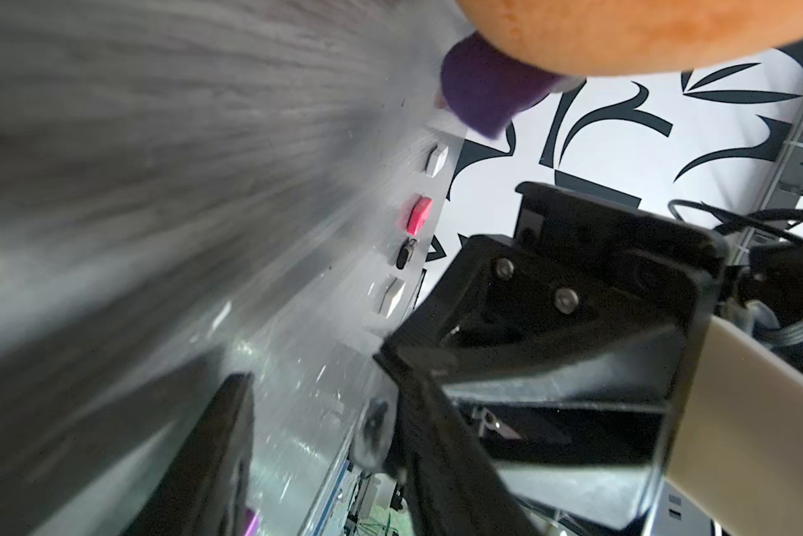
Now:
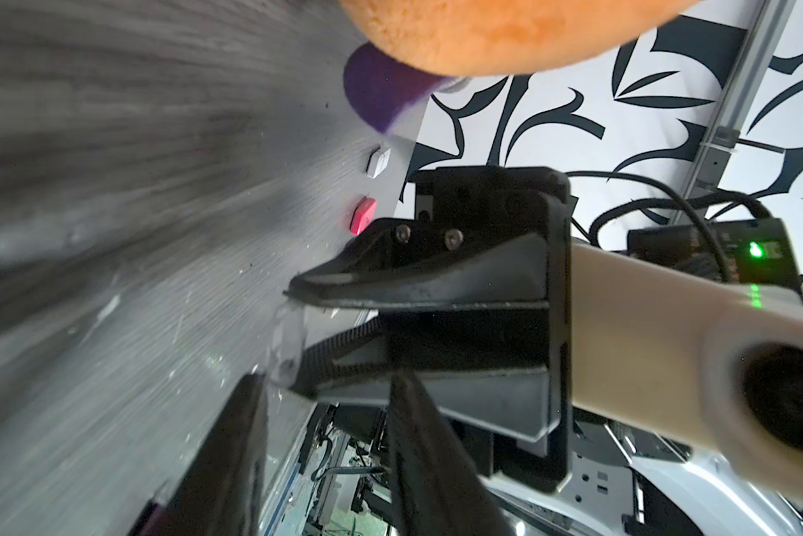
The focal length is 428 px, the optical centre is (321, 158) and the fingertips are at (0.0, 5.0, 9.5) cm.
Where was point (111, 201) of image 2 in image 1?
[233, 208]
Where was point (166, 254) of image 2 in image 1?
[269, 260]
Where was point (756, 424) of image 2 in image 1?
out of view
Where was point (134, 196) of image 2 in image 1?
[250, 202]
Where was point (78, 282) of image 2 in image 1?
[202, 290]
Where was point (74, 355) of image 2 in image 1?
[196, 361]
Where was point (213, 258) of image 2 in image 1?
[302, 264]
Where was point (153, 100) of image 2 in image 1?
[273, 105]
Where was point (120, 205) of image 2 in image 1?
[239, 212]
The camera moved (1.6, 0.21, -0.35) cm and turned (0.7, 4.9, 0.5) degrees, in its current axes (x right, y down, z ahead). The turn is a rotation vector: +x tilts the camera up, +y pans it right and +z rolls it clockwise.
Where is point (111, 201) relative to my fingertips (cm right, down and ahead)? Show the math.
Same point in image 1: (233, 208)
Lens distortion: small
With the camera's turn undone = (233, 208) rotated by (-0.7, -4.9, -0.5) degrees = (194, 215)
Parallax in x = 194 - 111 = 83 px
Pixels from centre = 194 - 321 = -127 px
Depth = (focal length · move right - pixels from centre · move ahead) / parallax = (428 · 1.6 - (-127) · (-0.35)) / 83 = (684.8 - 44.45) / 83 = 640.35 / 83 = 7.7 cm
Right of the camera = (x - centre x) · depth / focal length = (111 - 321) · 7.7 / 428 = -3.8 cm
Down from the camera = (y - centre y) · depth / focal length = (201 - 158) · 7.7 / 428 = 0.8 cm
Offset = (right, down, depth) - fingertips = (-3.8, 0.8, 7.7) - (0.0, 5.0, 9.5) = (-3.8, -4.2, -1.8) cm
If I closed now, would that point be between the fingertips? no
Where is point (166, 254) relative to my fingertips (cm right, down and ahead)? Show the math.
Same point in image 1: (269, 260)
Lens distortion: small
With the camera's turn undone = (269, 260) rotated by (-0.7, -4.9, -0.5) degrees = (232, 268)
Parallax in x = 232 - 166 = 66 px
Pixels from centre = 232 - 321 = -89 px
Depth = (focal length · move right - pixels from centre · move ahead) / parallax = (428 · 1.6 - (-89) · (-0.35)) / 66 = (684.8 - 31.15) / 66 = 653.65 / 66 = 9.9 cm
Right of the camera = (x - centre x) · depth / focal length = (166 - 321) · 9.9 / 428 = -3.6 cm
Down from the camera = (y - centre y) · depth / focal length = (254 - 158) · 9.9 / 428 = 2.2 cm
Offset = (right, down, depth) - fingertips = (-3.6, 2.2, 9.9) - (0.0, 5.0, 9.5) = (-3.6, -2.8, 0.4) cm
If I closed now, would that point be between the fingertips? no
